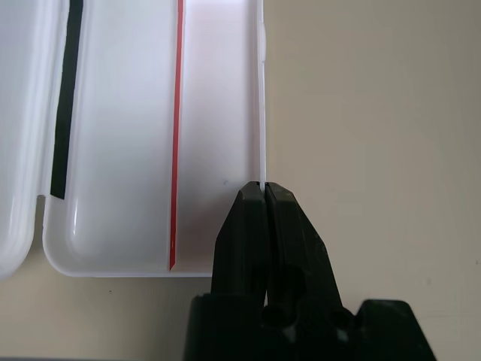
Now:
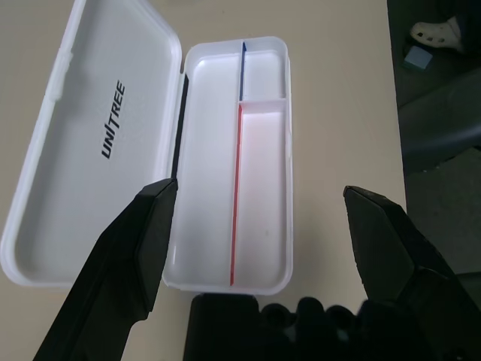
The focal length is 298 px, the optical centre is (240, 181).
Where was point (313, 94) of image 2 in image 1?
[401, 65]
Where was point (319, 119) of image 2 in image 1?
[402, 108]
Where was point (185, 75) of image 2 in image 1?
out of view
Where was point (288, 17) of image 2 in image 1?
out of view
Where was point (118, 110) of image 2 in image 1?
out of view
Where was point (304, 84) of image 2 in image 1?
[390, 45]
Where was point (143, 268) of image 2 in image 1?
on the gripper
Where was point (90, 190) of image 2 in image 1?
out of view
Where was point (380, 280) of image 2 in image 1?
on the gripper
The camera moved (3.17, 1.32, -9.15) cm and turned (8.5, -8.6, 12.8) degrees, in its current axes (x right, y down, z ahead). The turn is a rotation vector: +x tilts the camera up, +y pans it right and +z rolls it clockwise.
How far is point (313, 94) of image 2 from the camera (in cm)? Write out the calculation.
In image 1: (401, 65)
Lens distortion: small
Without the rotation = (401, 65) rotated by (-8.5, 8.6, -12.8) degrees = (425, 67)
Parallax in x = 425 - 313 = 112 px
Pixels from centre = 425 - 240 = 185 px
Depth = (focal length * move right - pixels from centre * move ahead) / parallax = (298 * 3.17 - 185 * (-9.15)) / 112 = (944.66 - (-1692.75)) / 112 = 2637.41 / 112 = 23.5 cm
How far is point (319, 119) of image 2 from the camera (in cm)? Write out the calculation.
In image 1: (402, 108)
Lens distortion: small
Without the rotation = (402, 108) rotated by (-8.5, 8.6, -12.8) degrees = (441, 108)
Parallax in x = 441 - 319 = 122 px
Pixels from centre = 441 - 240 = 201 px
Depth = (focal length * move right - pixels from centre * move ahead) / parallax = (298 * 3.17 - 201 * (-9.15)) / 122 = (944.66 - (-1839.15)) / 122 = 2783.81 / 122 = 22.8 cm
